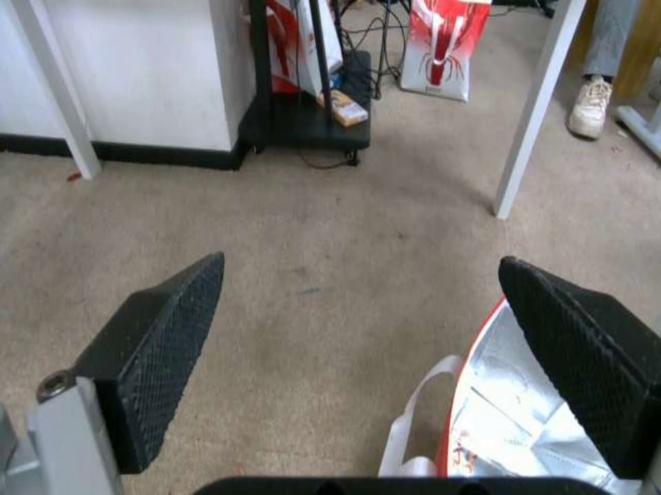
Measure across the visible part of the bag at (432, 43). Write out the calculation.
Real size ≈ 25.3 cm
Edges: (408, 40), (474, 50)
Size in pixels = sqrt((474 - 408)^2 + (50 - 40)^2) = 67 px
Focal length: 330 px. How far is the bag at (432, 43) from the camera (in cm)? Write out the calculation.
Depth = focal length * real size / size in pixels = 330 * 25.3 / 67 = 124.6 cm
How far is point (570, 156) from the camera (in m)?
1.14
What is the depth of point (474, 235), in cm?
86.5
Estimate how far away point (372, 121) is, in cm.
124.1
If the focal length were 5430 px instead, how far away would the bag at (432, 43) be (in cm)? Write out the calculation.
Depth = focal length * real size / size in pixels = 5430 * 25.3 / 67 = 2050.4 cm
